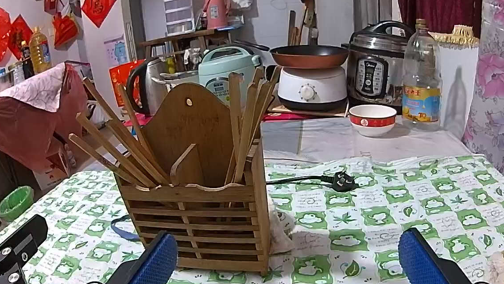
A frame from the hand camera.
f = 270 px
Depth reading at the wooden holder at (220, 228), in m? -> 0.249m.
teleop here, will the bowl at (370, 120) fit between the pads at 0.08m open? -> No
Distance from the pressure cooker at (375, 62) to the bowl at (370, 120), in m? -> About 0.250m, straight-line.
